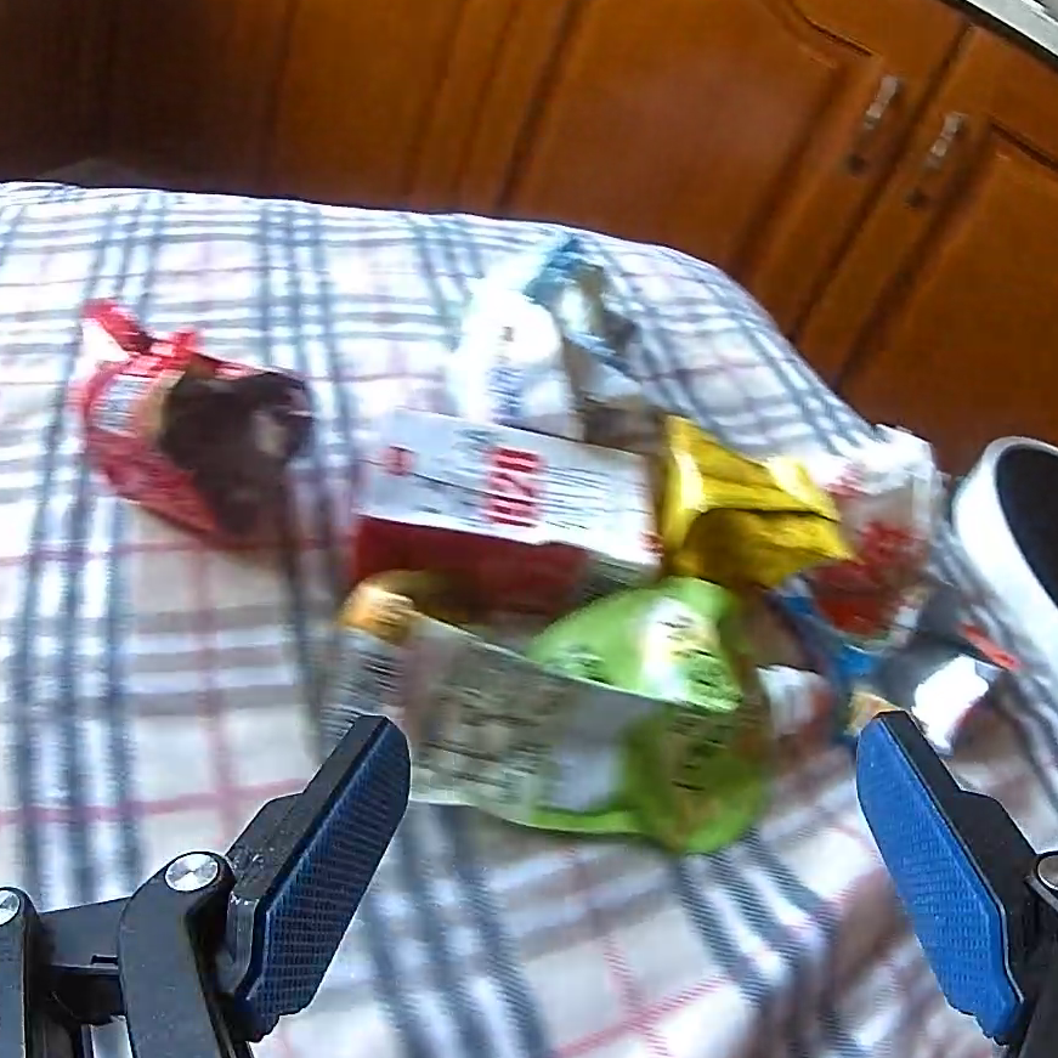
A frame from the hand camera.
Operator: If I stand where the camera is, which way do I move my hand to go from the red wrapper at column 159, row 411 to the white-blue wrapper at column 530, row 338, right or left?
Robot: right
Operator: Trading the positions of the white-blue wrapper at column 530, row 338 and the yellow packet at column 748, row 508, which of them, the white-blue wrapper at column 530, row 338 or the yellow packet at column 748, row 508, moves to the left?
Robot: the yellow packet
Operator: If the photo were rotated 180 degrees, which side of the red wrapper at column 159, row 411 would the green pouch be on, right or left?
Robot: left
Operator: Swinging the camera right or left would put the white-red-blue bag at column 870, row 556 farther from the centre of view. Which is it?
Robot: left
